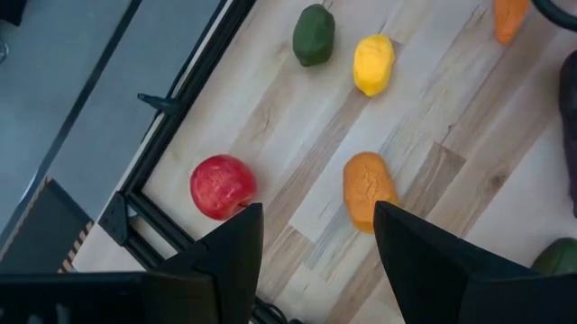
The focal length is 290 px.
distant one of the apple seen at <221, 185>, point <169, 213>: Point <169, 213>
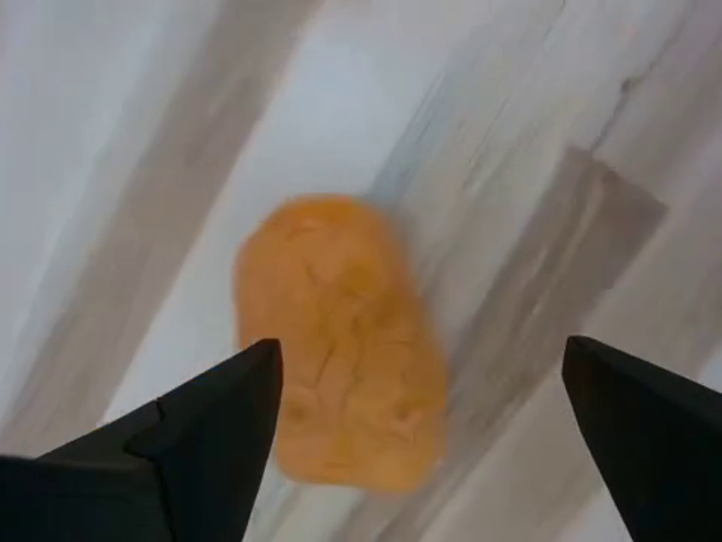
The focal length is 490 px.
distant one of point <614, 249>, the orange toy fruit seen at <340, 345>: Point <614, 249>
